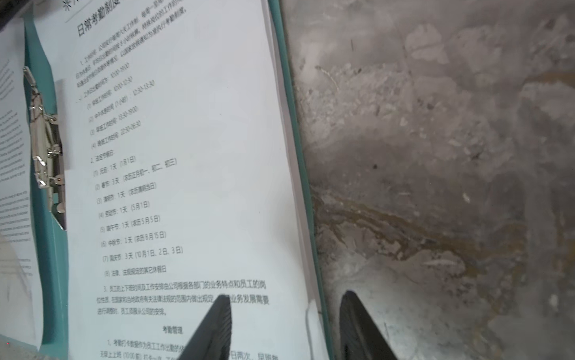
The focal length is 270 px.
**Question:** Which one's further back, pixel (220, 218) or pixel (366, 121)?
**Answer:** That's pixel (220, 218).

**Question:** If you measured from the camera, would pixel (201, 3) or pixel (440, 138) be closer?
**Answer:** Pixel (440, 138), by the look of it.

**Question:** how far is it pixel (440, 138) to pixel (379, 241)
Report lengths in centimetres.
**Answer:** Roughly 4.4 cm.

